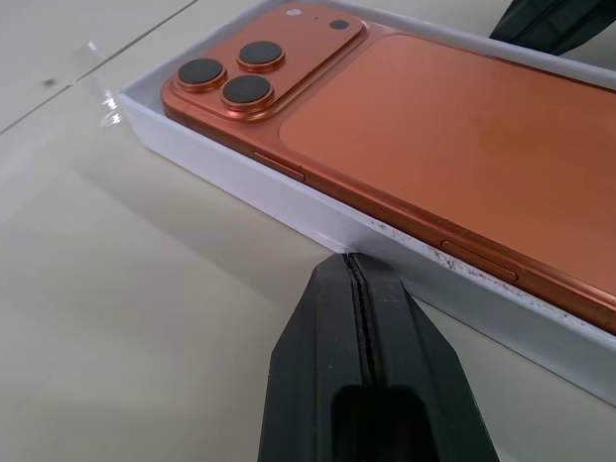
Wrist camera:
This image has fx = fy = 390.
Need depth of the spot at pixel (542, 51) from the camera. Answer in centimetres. 13.2 centimetres
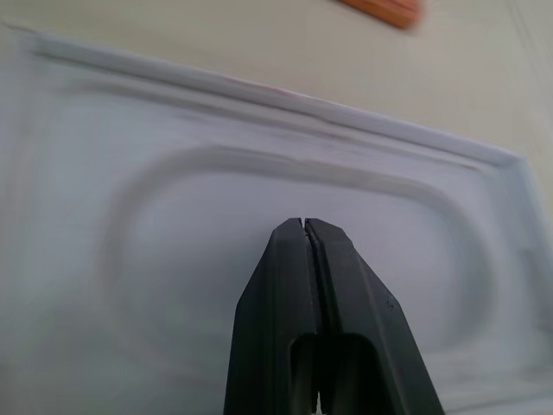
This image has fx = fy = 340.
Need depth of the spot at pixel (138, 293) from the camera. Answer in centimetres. 8.3 centimetres
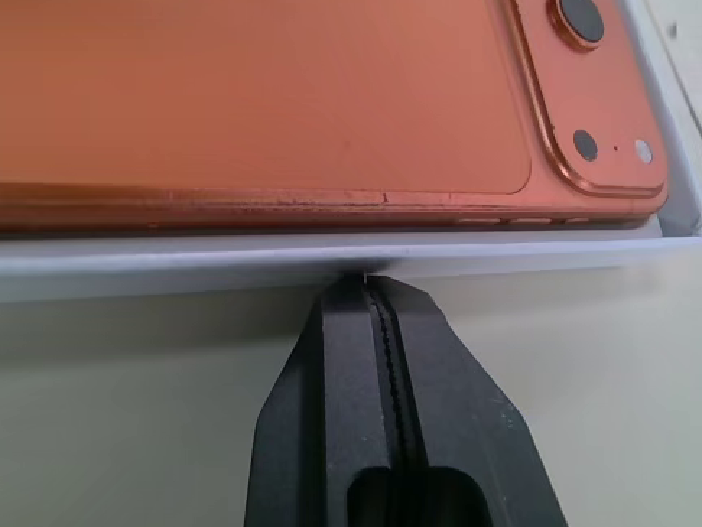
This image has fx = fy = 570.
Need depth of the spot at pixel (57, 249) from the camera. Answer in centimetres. 6.6 centimetres
